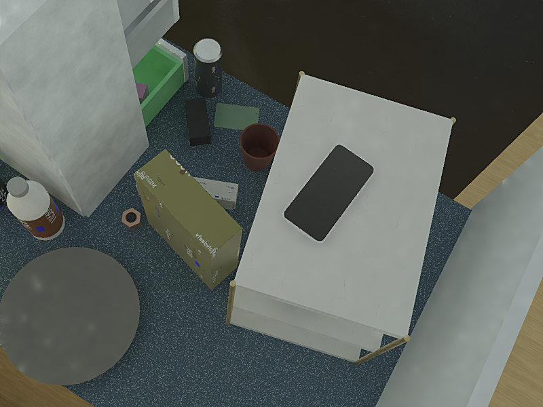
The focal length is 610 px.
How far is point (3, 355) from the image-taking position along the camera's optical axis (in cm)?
175.2

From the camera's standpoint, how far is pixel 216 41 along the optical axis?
1125 millimetres

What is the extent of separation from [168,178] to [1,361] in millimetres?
1139

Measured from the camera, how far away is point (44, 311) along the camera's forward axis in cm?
105.7

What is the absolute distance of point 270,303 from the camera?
0.937 meters

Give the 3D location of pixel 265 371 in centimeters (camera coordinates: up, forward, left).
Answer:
(-28.9, 105.9, 1.0)

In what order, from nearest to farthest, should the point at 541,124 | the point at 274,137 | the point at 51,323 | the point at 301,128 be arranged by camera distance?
the point at 301,128, the point at 51,323, the point at 274,137, the point at 541,124

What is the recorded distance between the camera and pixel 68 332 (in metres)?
1.049

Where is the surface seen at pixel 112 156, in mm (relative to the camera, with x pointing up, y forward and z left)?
(81, 1062, 275)

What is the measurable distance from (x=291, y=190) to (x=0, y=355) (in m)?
1.287

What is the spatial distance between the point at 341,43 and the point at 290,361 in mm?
685

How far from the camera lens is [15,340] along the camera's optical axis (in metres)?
1.027

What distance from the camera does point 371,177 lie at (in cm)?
86.6

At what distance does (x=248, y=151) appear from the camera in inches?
47.13

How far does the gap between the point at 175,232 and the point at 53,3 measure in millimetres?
410

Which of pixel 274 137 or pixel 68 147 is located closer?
pixel 68 147

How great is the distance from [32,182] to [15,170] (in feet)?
0.583

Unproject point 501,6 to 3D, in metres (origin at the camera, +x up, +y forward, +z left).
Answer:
(0.330, 1.028, -0.384)

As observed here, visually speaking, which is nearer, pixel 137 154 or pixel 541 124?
pixel 137 154

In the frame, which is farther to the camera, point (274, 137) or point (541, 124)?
point (541, 124)

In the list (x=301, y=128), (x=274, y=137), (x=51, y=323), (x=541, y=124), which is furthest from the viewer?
(x=541, y=124)

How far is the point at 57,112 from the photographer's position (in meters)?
0.820

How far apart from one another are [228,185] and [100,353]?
365mm
